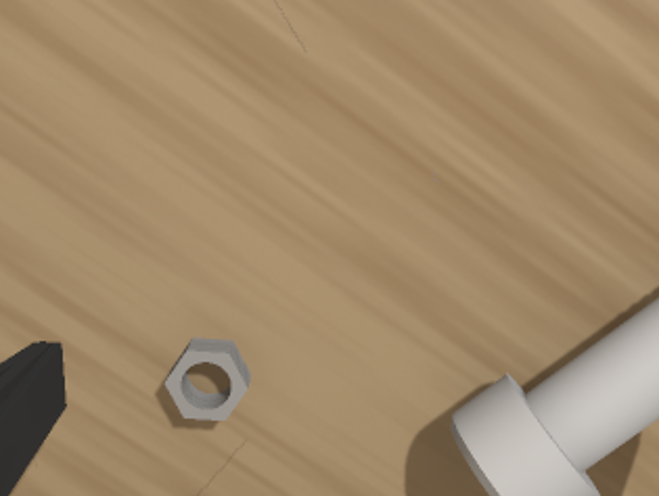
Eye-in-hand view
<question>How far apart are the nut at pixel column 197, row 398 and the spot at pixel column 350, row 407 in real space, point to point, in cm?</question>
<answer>2.8</answer>
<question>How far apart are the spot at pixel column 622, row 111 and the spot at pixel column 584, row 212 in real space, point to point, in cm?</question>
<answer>1.9</answer>
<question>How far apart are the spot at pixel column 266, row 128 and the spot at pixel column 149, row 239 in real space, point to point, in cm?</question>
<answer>2.9</answer>
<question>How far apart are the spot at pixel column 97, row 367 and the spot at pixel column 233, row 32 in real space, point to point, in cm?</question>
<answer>6.6</answer>
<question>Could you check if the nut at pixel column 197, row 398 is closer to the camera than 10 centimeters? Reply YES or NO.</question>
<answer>NO.</answer>
